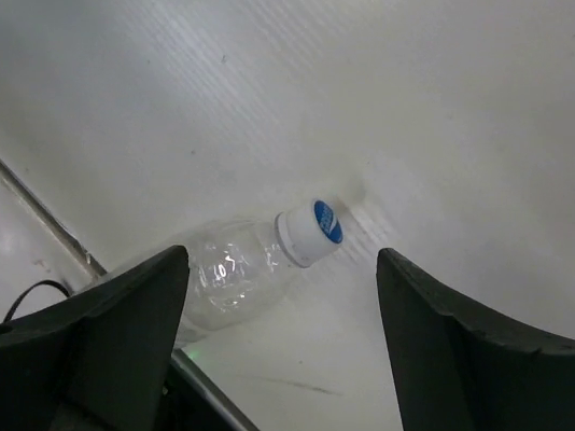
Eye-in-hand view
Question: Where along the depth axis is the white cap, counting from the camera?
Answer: About 20.8cm.

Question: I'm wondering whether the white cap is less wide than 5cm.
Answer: Yep.

